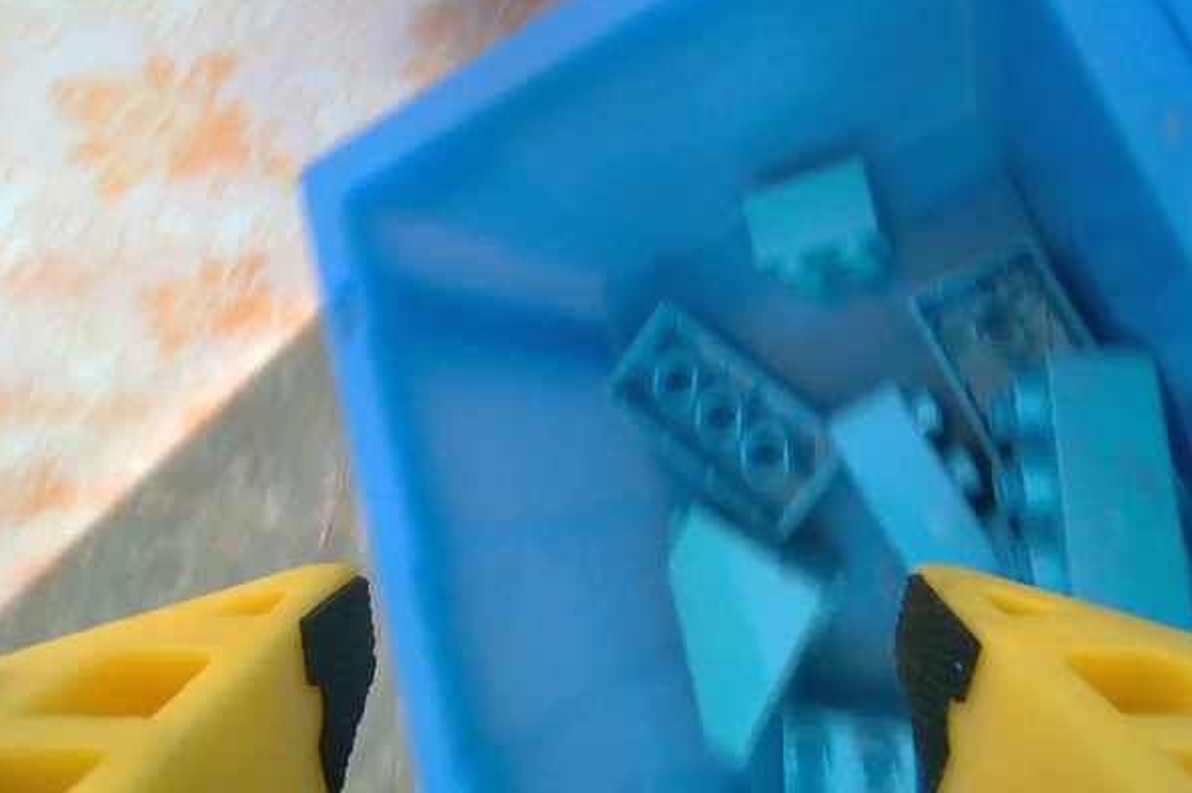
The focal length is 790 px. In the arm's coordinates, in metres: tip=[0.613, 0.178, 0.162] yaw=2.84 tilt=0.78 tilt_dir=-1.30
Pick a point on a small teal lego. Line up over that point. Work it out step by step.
Small teal lego: pixel (750, 443)
Where the gripper would land: (868, 516)
Offset right in the image: about -0.027 m
Offset up in the image: about 0.020 m
Image right, in the arm's axes = (cos(yaw), sin(yaw)) = (cos(2.84), sin(2.84)) = (-0.955, 0.297)
Image up, in the arm's axes = (-sin(yaw), cos(yaw)) = (-0.297, -0.955)
Move = offset right * image right + offset up * image up = -0.027 * (-0.955, 0.297) + 0.020 * (-0.297, -0.955) = (0.020, -0.027) m
Target = tip + move = (0.613, 0.178) + (0.020, -0.027) = (0.633, 0.151) m
Length of the move = sqrt(0.020^2 + (-0.027)^2) = 0.034 m
Already lined up (within 0.02 m)? 0.034 >= 0.02, so no
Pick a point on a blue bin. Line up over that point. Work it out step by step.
Blue bin: pixel (924, 3)
Where the gripper would land: (868, 516)
Offset right in the image: about 0.030 m
Offset up in the image: about 0.105 m
Image right, in the arm's axes = (cos(yaw), sin(yaw)) = (cos(2.84), sin(2.84)) = (-0.955, 0.297)
Image up, in the arm's axes = (-sin(yaw), cos(yaw)) = (-0.297, -0.955)
Move = offset right * image right + offset up * image up = 0.030 * (-0.955, 0.297) + 0.105 * (-0.297, -0.955) = (-0.060, -0.091) m
Target = tip + move = (0.613, 0.178) + (-0.060, -0.091) = (0.553, 0.087) m
Length of the move = sqrt((-0.060)^2 + (-0.091)^2) = 0.109 m
Already lined up (within 0.02 m)? 0.109 >= 0.02, so no
